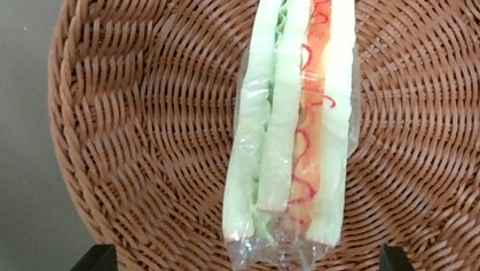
Ignoring left-right and up-down, how far ahead of the fingers along the gripper's pointing direction is the wrapped sandwich at (293, 116), in millimeters? About 36 millimetres
Sideways distance, fingertips to the wrapped sandwich at (293, 116), in millimeters? 16 millimetres right
